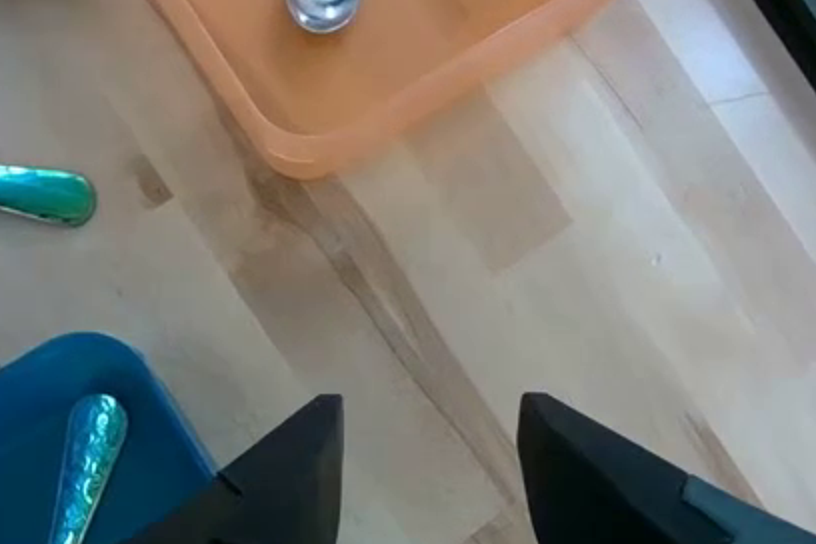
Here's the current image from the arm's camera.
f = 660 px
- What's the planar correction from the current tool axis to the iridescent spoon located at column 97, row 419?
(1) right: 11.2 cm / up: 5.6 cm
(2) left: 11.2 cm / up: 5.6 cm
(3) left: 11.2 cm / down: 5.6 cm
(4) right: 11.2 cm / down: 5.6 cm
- 3
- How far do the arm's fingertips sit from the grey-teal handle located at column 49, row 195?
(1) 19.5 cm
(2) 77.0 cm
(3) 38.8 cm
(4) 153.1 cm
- 1
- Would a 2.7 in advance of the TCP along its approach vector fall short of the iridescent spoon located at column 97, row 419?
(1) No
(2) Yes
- 2
